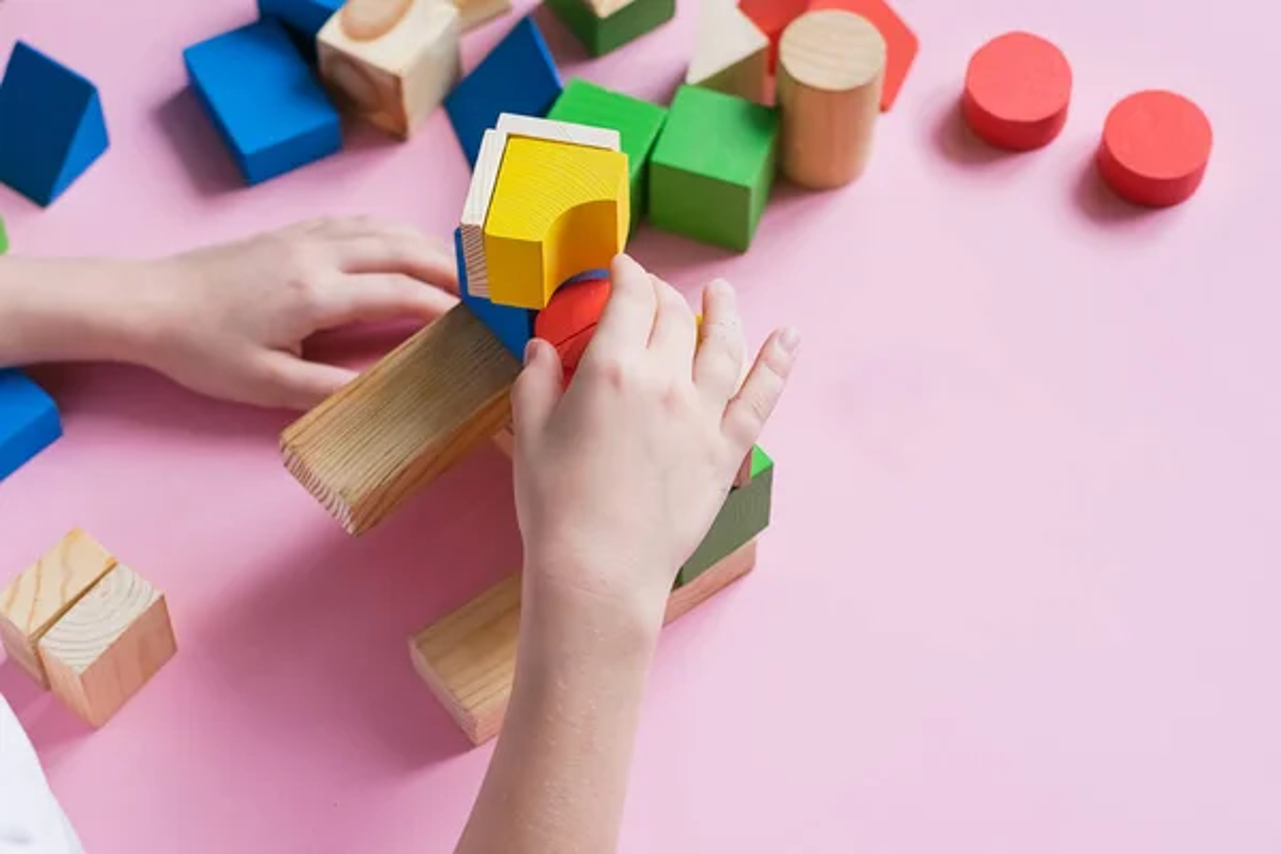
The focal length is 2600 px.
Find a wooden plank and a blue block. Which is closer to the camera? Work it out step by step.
Wooden plank: pixel (402, 421), depth ≈ 74.4 cm
Blue block: pixel (263, 101), depth ≈ 85.6 cm
Compare the depths: 74.4 < 85.6
Answer: wooden plank
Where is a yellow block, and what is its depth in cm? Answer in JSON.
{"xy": [554, 218], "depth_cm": 68.8}
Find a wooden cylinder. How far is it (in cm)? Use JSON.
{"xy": [829, 97], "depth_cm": 82.0}
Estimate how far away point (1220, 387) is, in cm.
81.7
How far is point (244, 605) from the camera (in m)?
0.77
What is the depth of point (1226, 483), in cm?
79.7
